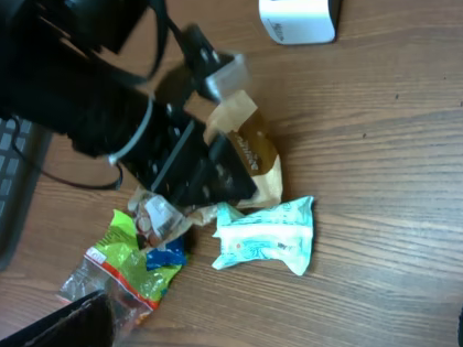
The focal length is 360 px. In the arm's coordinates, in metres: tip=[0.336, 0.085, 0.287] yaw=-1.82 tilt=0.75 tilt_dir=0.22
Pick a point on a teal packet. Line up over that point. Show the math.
Teal packet: at (267, 236)
Spot straight below the gripper: (400, 274)
Error right in the image ≈ -0.139 m
Error up in the image ≈ 0.040 m
Image right, in the arm's axes = (cos(yaw), sin(yaw)) = (cos(-1.82), sin(-1.82)) = (-0.247, -0.969)
Image up, in the arm's axes = (-sin(yaw), cos(yaw)) = (0.969, -0.247)
Move = error right × image right + error up × image up = -0.139 × (-0.247, -0.969) + 0.040 × (0.969, -0.247) = (0.073, 0.125) m
Target = tip + move = (0.336, 0.085) + (0.073, 0.125) = (0.409, 0.210) m
Distance to move = √(0.073² + 0.125²) = 0.145 m
Lined up before moving (within 0.02 m)? 0.145 ≥ 0.02, so no
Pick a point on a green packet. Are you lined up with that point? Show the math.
Green packet: at (124, 263)
Spot straight below the gripper: (400, 274)
Error right in the image ≈ -0.345 m
Error up in the image ≈ 0.008 m
Image right, in the arm's axes = (cos(yaw), sin(yaw)) = (cos(-1.82), sin(-1.82)) = (-0.247, -0.969)
Image up, in the arm's axes = (-sin(yaw), cos(yaw)) = (0.969, -0.247)
Move = error right × image right + error up × image up = -0.345 × (-0.247, -0.969) + 0.008 × (0.969, -0.247) = (0.093, 0.332) m
Target = tip + move = (0.336, 0.085) + (0.093, 0.332) = (0.429, 0.417) m
Distance to move = √(0.093² + 0.332²) = 0.345 m
Lined up (within 0.02 m)? 0.345 ≥ 0.02, so no
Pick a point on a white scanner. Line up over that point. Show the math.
White scanner: at (299, 11)
Spot straight below the gripper: (400, 274)
Error right in the image ≈ -0.087 m
Error up in the image ≈ 0.294 m
Image right, in the arm's axes = (cos(yaw), sin(yaw)) = (cos(-1.82), sin(-1.82)) = (-0.247, -0.969)
Image up, in the arm's axes = (-sin(yaw), cos(yaw)) = (0.969, -0.247)
Move = error right × image right + error up × image up = -0.087 × (-0.247, -0.969) + 0.294 × (0.969, -0.247) = (0.306, 0.012) m
Target = tip + move = (0.336, 0.085) + (0.306, 0.012) = (0.642, 0.097) m
Distance to move = √(0.306² + 0.012²) = 0.306 m
Lined up before moving (within 0.02 m)? 0.306 ≥ 0.02, so no
